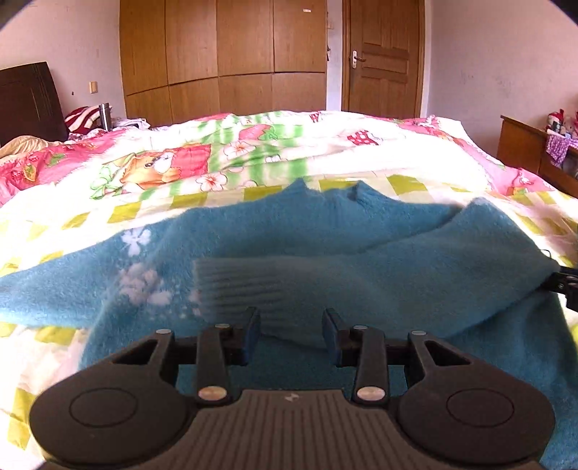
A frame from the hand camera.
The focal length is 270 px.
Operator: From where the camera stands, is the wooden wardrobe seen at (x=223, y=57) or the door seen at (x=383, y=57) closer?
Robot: the wooden wardrobe
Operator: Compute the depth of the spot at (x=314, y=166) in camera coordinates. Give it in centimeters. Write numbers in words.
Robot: forty-three centimetres
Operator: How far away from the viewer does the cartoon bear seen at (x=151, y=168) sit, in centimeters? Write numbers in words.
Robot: forty-four centimetres
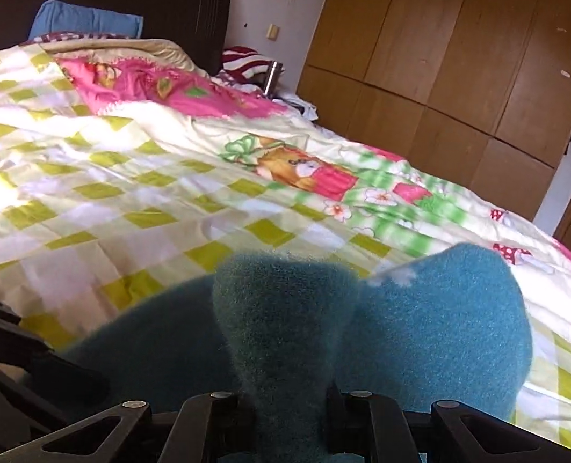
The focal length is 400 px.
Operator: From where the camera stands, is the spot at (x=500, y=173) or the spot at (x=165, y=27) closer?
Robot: the spot at (x=165, y=27)
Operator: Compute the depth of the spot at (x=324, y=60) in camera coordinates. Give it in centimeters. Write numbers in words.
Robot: two hundred thirty-eight centimetres
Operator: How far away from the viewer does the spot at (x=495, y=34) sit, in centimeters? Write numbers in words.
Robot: one hundred eighty-one centimetres
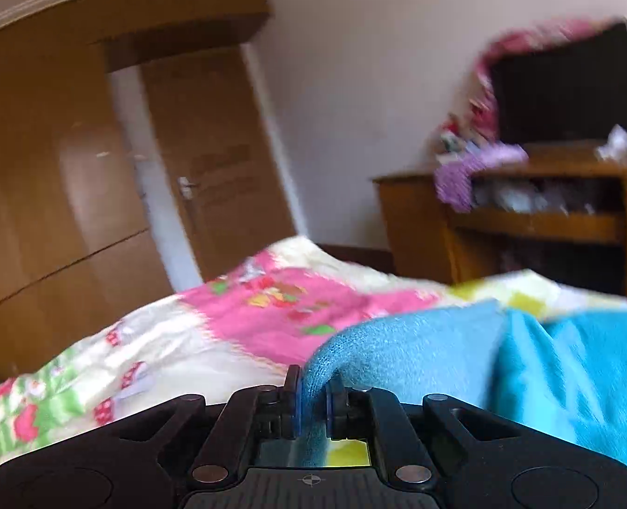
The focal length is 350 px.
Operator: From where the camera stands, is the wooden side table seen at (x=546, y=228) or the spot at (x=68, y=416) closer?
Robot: the spot at (x=68, y=416)
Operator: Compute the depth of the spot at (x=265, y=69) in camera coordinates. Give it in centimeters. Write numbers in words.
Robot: two hundred fifty-eight centimetres
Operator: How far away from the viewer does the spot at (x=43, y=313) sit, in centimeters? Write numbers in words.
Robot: one hundred fifty-six centimetres
